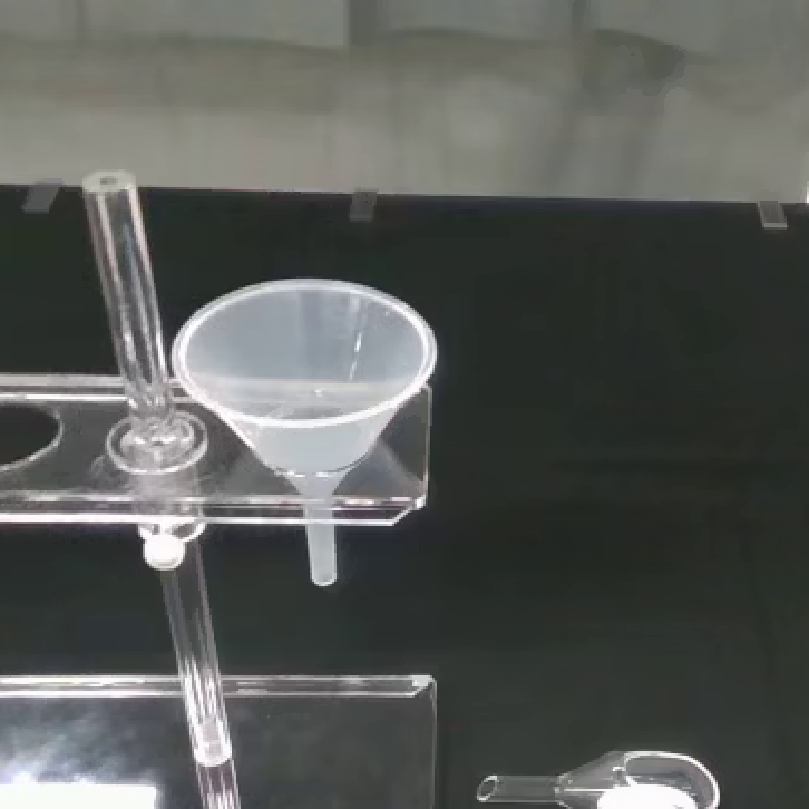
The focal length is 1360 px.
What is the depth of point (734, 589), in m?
0.723
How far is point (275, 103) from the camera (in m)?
1.379
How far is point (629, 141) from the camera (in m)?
1.424
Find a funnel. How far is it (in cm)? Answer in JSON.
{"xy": [306, 375], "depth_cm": 51.1}
